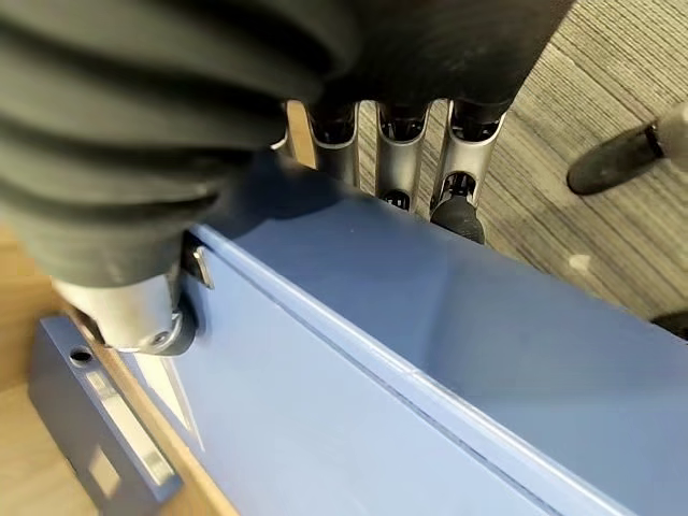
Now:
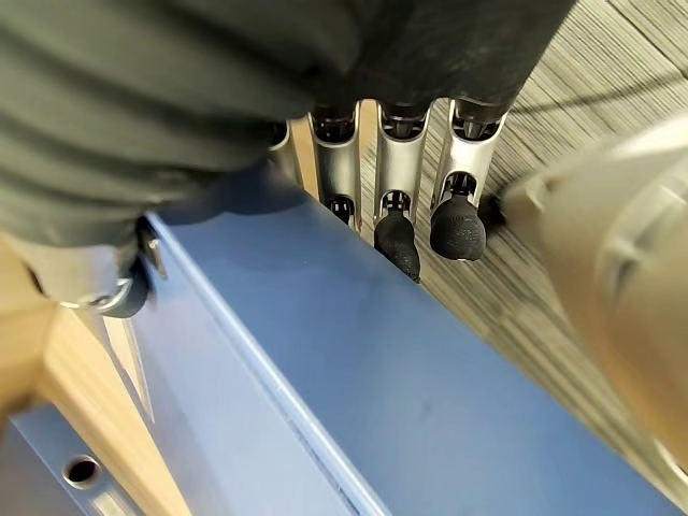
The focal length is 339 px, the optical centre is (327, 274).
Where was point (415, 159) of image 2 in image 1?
on the gripper
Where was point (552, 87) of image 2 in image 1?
hidden
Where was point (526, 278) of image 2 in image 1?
hidden
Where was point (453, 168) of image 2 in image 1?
on the gripper
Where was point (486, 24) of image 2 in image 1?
on the gripper
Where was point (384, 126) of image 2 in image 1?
on the gripper
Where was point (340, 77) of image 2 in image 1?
on the gripper
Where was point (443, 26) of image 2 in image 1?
on the gripper
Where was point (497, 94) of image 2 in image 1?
on the gripper
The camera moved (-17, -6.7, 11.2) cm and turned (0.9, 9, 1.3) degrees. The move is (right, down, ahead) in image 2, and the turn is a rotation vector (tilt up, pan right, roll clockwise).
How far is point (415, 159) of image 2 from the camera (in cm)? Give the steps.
Same point in image 1: it moves with the camera, so can't triangulate
Estimated depth ≈ 13.4 cm
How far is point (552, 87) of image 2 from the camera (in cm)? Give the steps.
Same point in image 1: hidden, so can't triangulate
Estimated depth ≈ 52.5 cm
